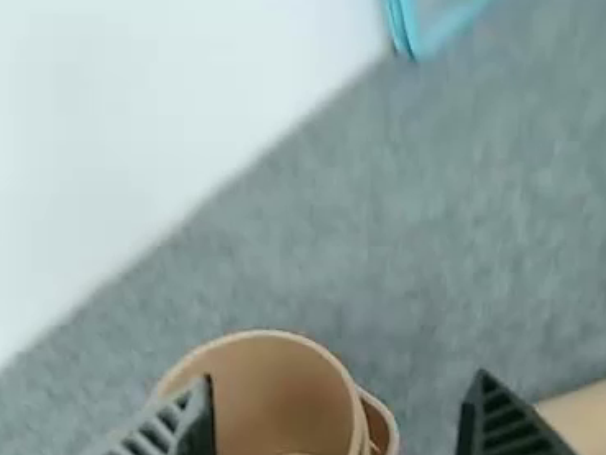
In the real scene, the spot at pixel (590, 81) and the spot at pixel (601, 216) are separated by 114 millimeters, point to point.
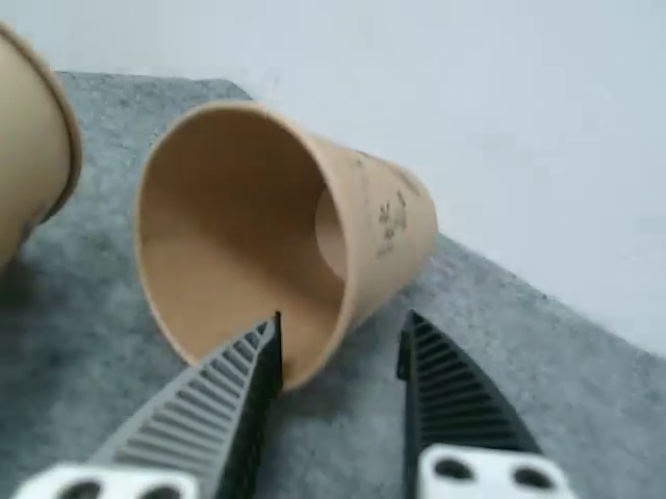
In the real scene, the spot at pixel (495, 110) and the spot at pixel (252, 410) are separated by 192 millimeters, point to point.
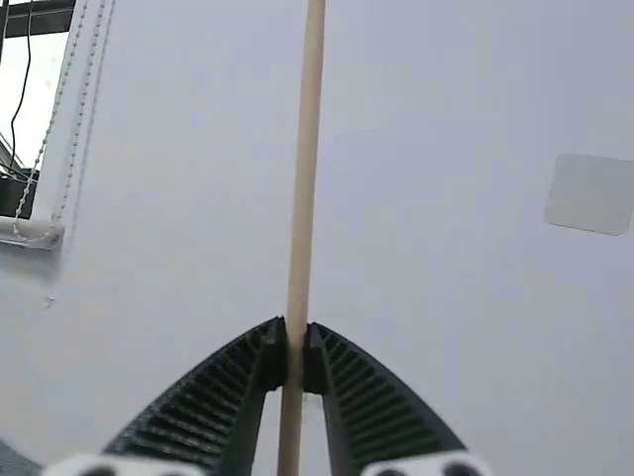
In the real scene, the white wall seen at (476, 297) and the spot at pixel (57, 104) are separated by 511 millimeters, point to point.
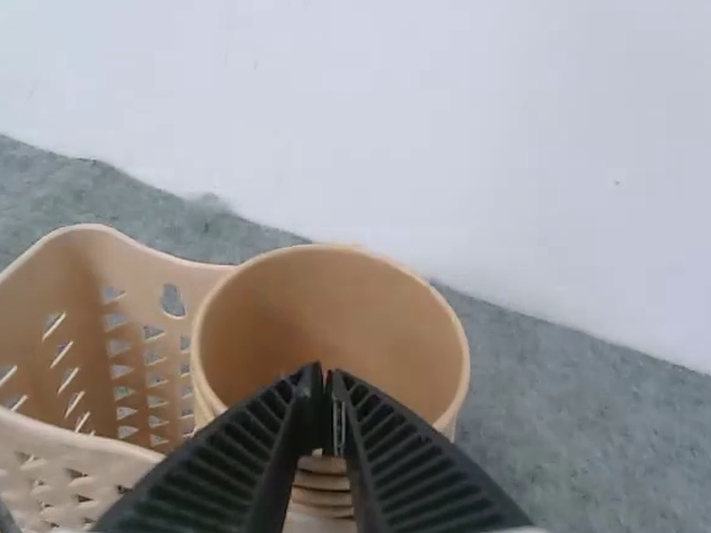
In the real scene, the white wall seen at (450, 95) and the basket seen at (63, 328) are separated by 290 millimeters, point to point.
